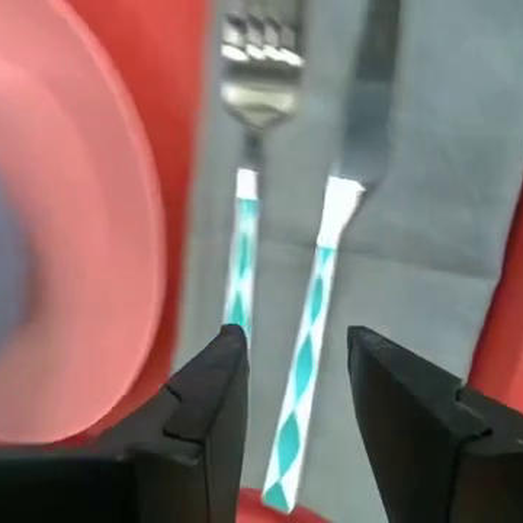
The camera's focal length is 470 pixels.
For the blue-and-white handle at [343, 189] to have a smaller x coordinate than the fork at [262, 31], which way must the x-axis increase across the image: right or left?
Left

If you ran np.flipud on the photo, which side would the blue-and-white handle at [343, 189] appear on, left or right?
Right

